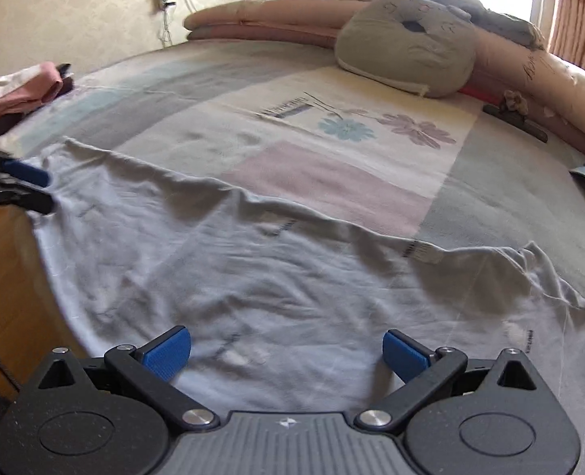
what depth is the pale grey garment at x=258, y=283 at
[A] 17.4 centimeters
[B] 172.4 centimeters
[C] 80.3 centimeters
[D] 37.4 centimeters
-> A
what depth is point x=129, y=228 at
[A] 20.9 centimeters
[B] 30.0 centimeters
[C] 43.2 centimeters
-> A
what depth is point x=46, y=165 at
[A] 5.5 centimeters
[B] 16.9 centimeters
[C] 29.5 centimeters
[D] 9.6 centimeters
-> C
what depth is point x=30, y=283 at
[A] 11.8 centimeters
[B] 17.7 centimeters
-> B
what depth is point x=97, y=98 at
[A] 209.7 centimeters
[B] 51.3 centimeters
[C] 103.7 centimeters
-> B
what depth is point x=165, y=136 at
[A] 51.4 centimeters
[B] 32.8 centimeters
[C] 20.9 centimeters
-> B
